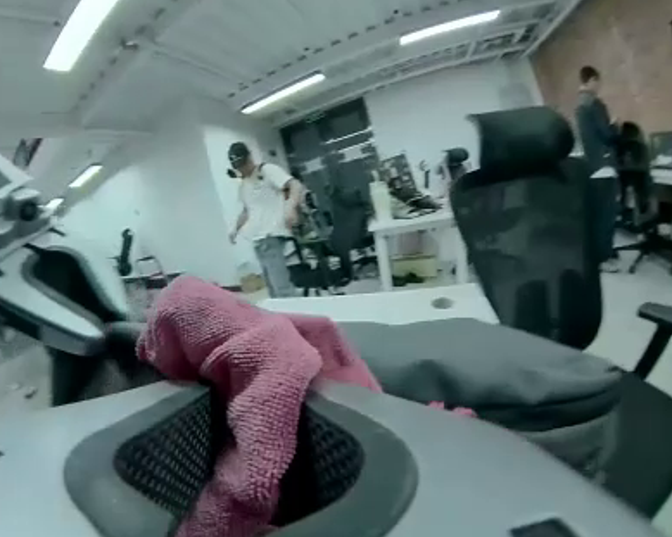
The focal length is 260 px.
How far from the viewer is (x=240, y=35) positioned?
6.764 feet

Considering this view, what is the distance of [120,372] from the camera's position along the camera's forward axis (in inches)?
5.11

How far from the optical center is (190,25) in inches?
62.42

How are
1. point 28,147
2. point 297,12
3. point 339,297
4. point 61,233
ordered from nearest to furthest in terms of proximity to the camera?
point 61,233, point 339,297, point 297,12, point 28,147

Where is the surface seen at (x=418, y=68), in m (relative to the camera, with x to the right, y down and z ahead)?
(1.636, -3.277, 3.926)

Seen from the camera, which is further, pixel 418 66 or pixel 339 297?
pixel 418 66

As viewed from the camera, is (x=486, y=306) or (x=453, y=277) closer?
(x=486, y=306)

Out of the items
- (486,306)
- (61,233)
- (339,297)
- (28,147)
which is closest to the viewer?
(61,233)

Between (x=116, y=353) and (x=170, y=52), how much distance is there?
306.2 cm

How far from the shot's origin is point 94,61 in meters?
1.310

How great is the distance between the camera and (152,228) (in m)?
3.607

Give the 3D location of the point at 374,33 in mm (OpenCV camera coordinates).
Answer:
(718, -2934, 2769)

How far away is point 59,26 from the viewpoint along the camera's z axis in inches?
29.02

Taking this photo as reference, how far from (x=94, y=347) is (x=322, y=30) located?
12.188 feet

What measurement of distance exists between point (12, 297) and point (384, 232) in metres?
1.823

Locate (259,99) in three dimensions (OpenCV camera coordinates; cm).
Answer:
(-90.3, -231.8, 306.5)

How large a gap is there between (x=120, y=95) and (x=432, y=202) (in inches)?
139.50

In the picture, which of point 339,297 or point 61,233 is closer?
point 61,233

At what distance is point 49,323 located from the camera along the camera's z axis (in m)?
0.097

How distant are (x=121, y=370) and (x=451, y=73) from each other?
5745 mm

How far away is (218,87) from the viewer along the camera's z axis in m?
2.952

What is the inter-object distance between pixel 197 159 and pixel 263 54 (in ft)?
5.483

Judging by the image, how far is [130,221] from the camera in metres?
3.685
